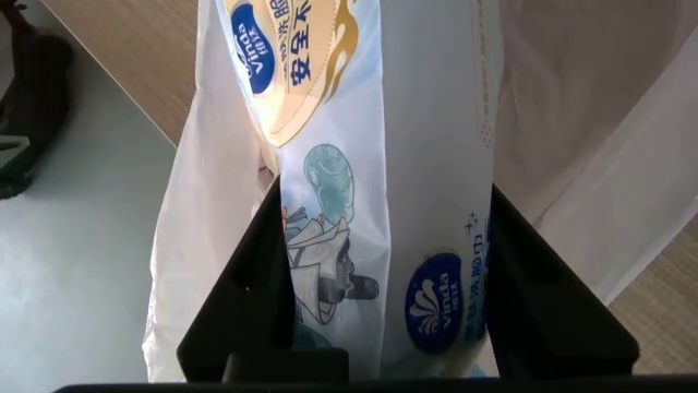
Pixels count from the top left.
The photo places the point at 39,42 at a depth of 112 cm.
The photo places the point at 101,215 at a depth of 104 cm.
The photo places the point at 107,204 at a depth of 103 cm.
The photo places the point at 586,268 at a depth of 17 cm.
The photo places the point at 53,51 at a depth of 113 cm.
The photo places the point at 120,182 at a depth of 102 cm.
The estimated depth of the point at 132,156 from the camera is 102 cm.
